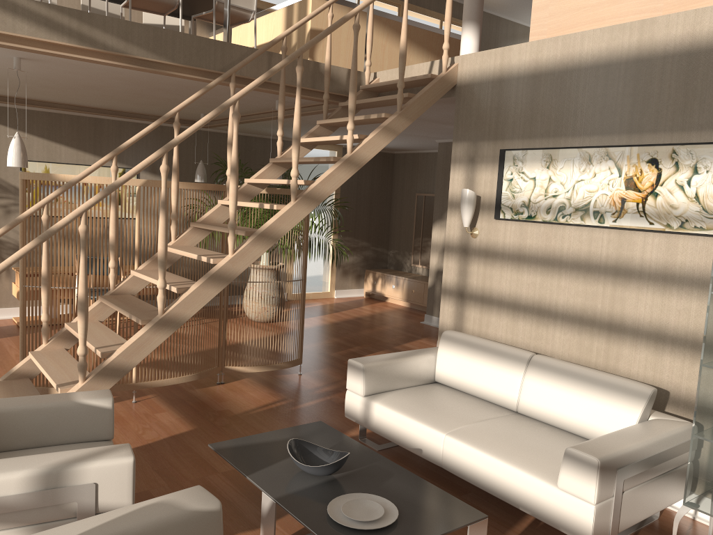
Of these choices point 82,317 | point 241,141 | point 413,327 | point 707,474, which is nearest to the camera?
point 707,474

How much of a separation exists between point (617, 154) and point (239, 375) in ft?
11.5

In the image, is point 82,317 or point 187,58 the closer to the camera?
point 82,317

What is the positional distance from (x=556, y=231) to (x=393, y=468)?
191 centimetres

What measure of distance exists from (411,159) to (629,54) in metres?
6.42

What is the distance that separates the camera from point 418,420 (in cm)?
347

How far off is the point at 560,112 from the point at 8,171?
597 centimetres

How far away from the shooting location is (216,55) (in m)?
4.59

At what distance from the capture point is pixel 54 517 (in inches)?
87.5

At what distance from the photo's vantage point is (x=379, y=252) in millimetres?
10318

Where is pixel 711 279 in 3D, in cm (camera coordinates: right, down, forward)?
(153, 5, 266)

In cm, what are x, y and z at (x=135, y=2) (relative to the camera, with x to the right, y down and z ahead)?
(-188, -226, 526)

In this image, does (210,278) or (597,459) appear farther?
(210,278)

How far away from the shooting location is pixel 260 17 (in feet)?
23.0

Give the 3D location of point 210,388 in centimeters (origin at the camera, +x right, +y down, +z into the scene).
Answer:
(-118, 98, 500)

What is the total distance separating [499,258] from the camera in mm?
4361

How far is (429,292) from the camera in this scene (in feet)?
26.8

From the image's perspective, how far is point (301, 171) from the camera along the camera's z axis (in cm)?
923

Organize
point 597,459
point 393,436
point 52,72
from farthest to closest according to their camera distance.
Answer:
point 52,72 > point 393,436 > point 597,459

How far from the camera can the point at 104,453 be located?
92.4 inches

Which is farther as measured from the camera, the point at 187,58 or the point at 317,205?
the point at 187,58

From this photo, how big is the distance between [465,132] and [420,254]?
207 inches

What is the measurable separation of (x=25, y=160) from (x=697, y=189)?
4.51 m
